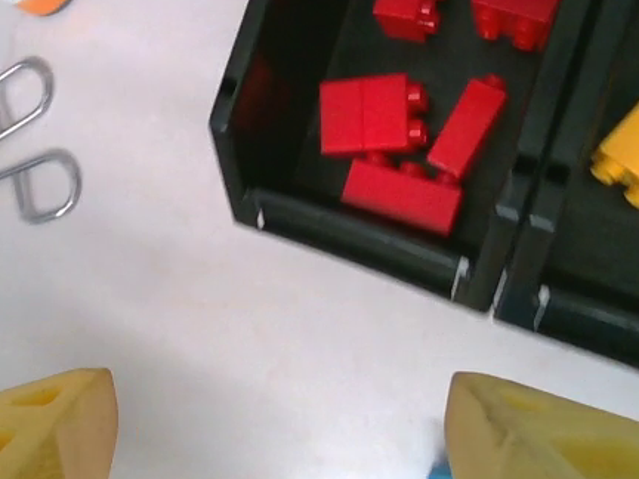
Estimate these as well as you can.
[request] How much should the hand move in the plane perpendicular to the gripper's axis to point right at the black rectangular plastic bin at (271, 58)? [centimetres]
[reply] left by 0.5 / up by 1.3
[request] Would the hand remain short of the black rectangular plastic bin at (271, 58) following a 10 centimetres forward move along its axis?
[reply] yep
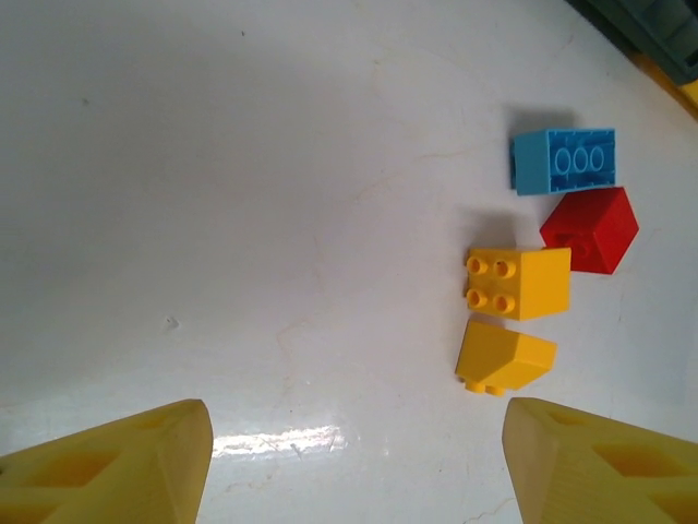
[request] How much should the hand move in the plane perpendicular to the gripper's axis to point right at the light-blue brick at (564, 161)? [centimetres]
[reply] right by 10.9 / up by 2.3
[request] Would the hand remain short of the studded yellow-orange brick at (520, 282) following a 5 centimetres forward move along its axis?
[reply] yep
